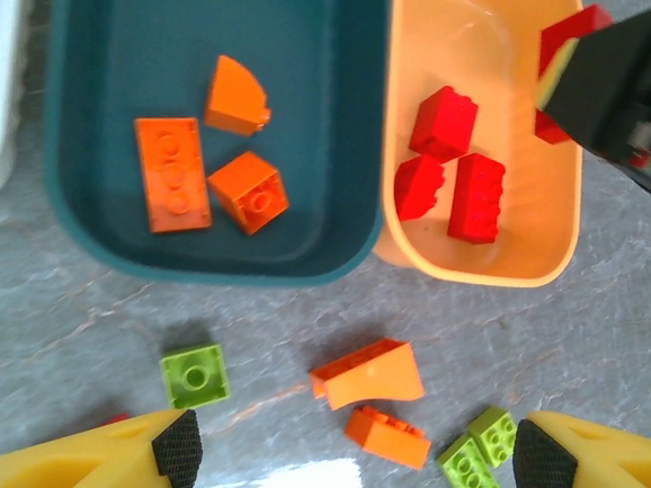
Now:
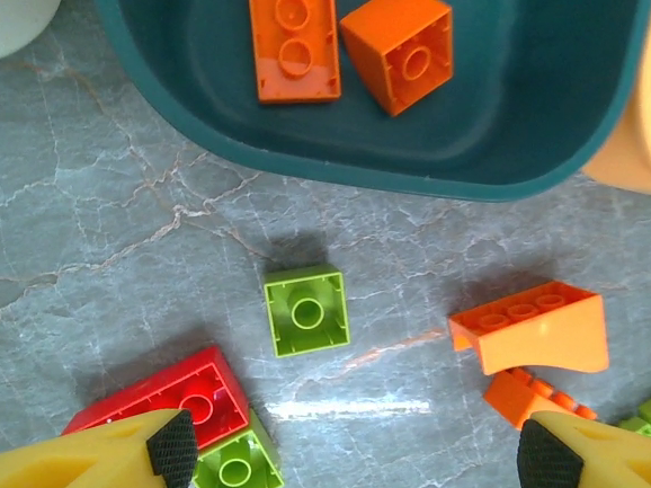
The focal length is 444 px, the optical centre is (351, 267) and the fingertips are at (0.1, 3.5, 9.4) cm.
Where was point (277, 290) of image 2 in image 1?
[172, 362]
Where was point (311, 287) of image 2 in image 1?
[198, 359]
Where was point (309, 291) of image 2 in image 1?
[196, 361]
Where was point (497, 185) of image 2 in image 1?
[316, 275]
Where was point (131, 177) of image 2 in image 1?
[55, 291]
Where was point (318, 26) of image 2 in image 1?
[192, 182]
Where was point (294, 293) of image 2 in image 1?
[185, 364]
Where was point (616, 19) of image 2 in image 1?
[369, 170]
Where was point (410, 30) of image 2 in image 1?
[253, 184]
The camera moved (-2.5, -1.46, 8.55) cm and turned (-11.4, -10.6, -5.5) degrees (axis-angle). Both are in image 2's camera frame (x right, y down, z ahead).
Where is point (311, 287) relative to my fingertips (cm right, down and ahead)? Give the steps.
In image 1: (198, 359)
Lens distortion: small
With the camera's turn undone = (198, 359) rotated by (11.4, 10.6, 5.5) degrees = (284, 257)
Parallax in y = 257 − 287 = -30 px
Pixels from centre = 257 − 267 = -10 px
Depth = (focal length × move down − pixels from centre × move ahead) ÷ parallax = (444 × (-1.46) − (-10) × 8.55) ÷ (-30) = (-648.24 − (-85.5)) ÷ (-30) = -562.74 ÷ (-30) = 18.8 cm
Right of the camera = (x − centre x) × depth ÷ focal length = (311 − 351) × 18.8 ÷ 444 = -1.7 cm
Down from the camera = (y − centre y) × depth ÷ focal length = (287 − 267) × 18.8 ÷ 444 = 0.8 cm
Offset = (right, down, depth) − fingertips = (-1.7, 0.8, 18.8) − (0.1, 3.5, 9.4) = (-1.8, -2.7, 9.4) cm
Between the fingers? no
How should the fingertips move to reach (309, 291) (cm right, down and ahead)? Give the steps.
In image 1: (196, 361)
Lens distortion: small
With the camera's turn undone = (196, 361) rotated by (11.4, 10.6, 5.5) degrees = (282, 259)
Parallax in y = 259 − 291 = -32 px
Pixels from centre = 259 − 267 = -8 px
Depth = (focal length × move down − pixels from centre × move ahead) ÷ parallax = (444 × (-1.46) − (-8) × 8.55) ÷ (-32) = (-648.24 − (-68.4)) ÷ (-32) = -579.84 ÷ (-32) = 18.1 cm
Right of the camera = (x − centre x) × depth ÷ focal length = (309 − 351) × 18.1 ÷ 444 = -1.7 cm
Down from the camera = (y − centre y) × depth ÷ focal length = (291 − 267) × 18.1 ÷ 444 = 1.0 cm
Offset = (right, down, depth) − fingertips = (-1.7, 1.0, 18.1) − (0.1, 3.5, 9.4) = (-1.8, -2.5, 8.7) cm
Between the fingers? no
